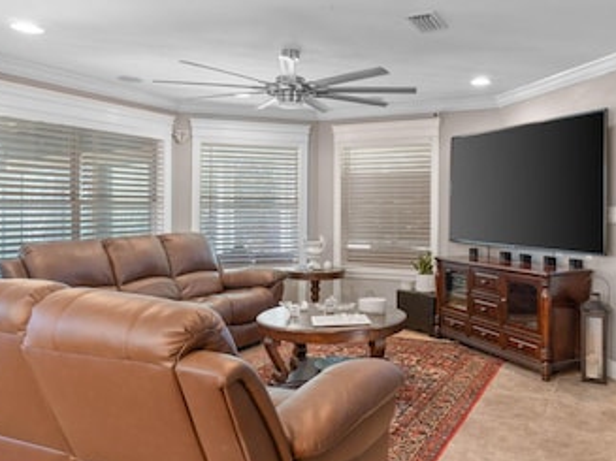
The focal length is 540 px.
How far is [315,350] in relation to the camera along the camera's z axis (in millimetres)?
5088

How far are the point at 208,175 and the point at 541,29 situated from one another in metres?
4.02

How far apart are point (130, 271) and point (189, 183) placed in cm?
142

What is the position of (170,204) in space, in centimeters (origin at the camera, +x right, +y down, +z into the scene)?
(-141, -29, 603)

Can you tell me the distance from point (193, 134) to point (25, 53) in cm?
193

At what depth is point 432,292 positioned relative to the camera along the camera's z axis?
17.8 feet

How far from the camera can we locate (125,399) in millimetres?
1700

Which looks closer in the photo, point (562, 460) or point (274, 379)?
point (562, 460)

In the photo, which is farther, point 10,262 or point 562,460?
point 10,262

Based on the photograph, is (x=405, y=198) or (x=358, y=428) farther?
(x=405, y=198)

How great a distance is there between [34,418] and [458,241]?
410 centimetres

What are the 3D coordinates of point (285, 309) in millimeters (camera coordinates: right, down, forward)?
(-135, 563, 3994)

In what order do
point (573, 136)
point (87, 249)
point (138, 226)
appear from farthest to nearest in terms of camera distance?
point (138, 226) > point (87, 249) > point (573, 136)

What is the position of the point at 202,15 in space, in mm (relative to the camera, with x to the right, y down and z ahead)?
(-615, -1304, 3355)

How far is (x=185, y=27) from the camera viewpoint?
3.58 m

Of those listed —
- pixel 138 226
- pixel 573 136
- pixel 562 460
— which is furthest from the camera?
pixel 138 226

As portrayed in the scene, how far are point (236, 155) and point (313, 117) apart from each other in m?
0.98

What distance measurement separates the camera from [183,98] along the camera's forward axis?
5.78 m

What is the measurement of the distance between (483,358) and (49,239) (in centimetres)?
389

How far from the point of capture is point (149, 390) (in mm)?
1617

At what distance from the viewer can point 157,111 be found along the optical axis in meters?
5.86

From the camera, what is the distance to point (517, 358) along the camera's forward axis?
424cm

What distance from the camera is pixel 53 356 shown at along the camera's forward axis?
1.78 metres
